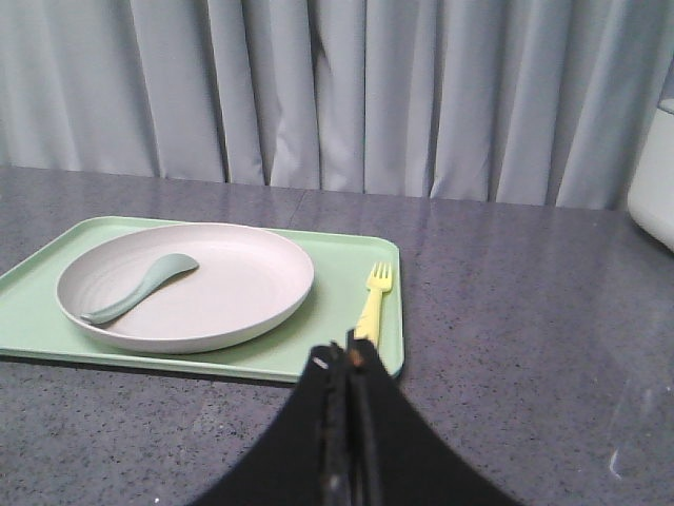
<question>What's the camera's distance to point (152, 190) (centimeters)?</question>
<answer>77.9 centimetres</answer>
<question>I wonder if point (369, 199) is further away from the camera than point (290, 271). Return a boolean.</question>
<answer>True</answer>
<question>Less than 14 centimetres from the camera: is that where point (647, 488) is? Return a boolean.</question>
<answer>False</answer>
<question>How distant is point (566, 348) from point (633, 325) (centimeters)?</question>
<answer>9.0 centimetres</answer>
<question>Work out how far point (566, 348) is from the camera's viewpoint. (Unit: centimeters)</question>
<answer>44.7 centimetres</answer>
